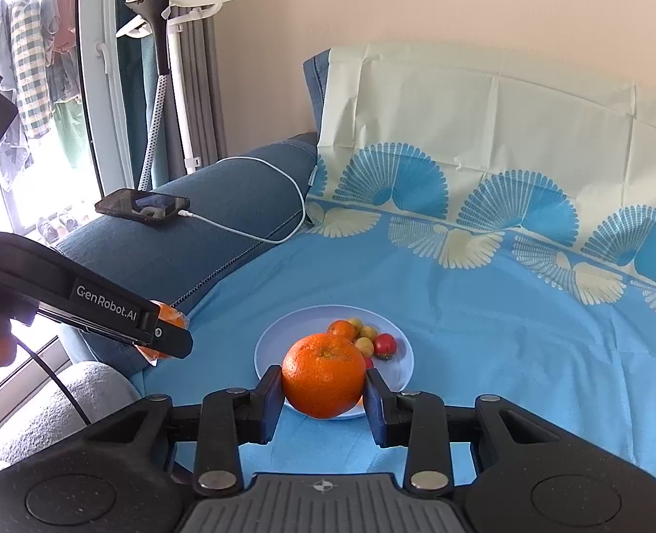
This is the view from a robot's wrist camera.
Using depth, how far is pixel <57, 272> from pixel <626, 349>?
66.5 centimeters
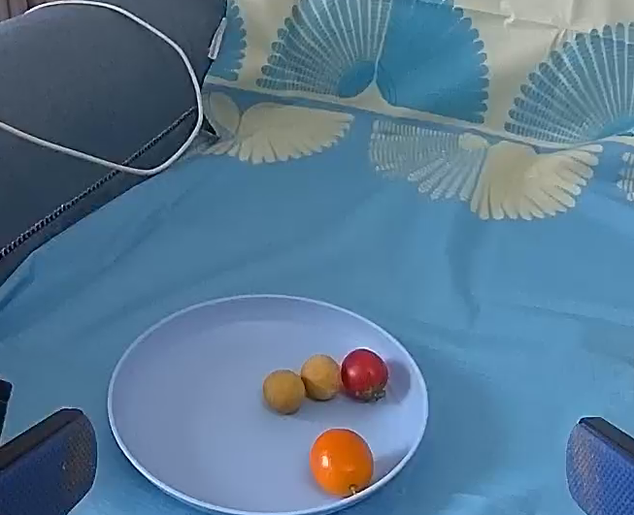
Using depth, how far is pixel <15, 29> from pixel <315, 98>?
34.8 centimeters
